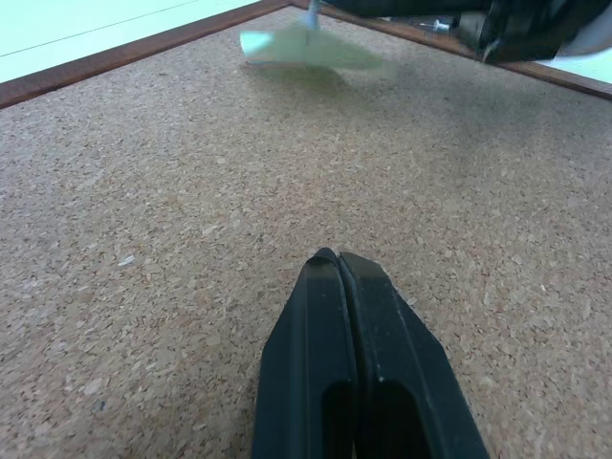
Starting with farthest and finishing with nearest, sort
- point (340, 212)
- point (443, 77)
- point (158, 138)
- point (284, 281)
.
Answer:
point (443, 77) → point (158, 138) → point (340, 212) → point (284, 281)

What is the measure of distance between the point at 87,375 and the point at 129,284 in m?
0.03

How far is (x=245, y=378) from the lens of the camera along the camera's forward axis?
88mm

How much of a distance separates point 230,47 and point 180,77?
0.157 feet

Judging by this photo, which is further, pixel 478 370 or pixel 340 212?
pixel 340 212

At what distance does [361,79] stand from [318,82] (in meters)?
0.02

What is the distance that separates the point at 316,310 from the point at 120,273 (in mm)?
62

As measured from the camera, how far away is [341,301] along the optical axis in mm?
78

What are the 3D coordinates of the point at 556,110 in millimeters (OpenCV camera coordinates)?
(128, -62, 192)

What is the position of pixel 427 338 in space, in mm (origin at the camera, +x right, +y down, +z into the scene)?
(22, 20, 70)

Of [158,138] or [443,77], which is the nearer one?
[158,138]

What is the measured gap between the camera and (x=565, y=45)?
0.449ft

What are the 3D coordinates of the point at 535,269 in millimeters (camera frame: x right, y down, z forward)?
(72, 12, 118)

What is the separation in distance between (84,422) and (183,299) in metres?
0.03

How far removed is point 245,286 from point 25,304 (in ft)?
0.18

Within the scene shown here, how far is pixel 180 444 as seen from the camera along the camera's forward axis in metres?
0.08

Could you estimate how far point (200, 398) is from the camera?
84 millimetres

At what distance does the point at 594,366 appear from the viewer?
0.317 ft

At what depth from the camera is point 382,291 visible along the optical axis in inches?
3.16

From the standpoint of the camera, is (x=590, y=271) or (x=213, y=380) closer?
(x=213, y=380)

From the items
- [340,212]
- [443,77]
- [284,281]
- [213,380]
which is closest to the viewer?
[213,380]

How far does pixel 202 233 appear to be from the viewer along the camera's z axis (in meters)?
0.12

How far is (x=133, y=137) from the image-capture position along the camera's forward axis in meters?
0.15
